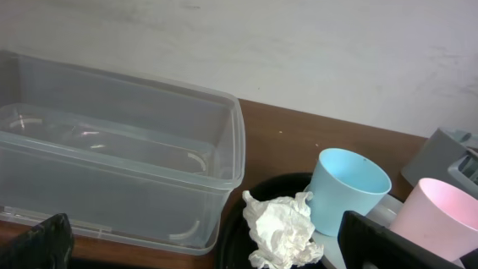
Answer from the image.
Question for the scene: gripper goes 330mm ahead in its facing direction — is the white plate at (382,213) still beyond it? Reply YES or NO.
NO
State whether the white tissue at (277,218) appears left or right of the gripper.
right
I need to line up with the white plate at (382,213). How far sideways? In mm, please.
right: 245mm
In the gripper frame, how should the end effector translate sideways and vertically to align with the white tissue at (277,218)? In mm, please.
right: 71mm and down: 130mm
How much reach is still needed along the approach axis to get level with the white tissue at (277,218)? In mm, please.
139mm
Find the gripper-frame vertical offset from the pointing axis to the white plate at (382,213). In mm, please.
down: 200mm
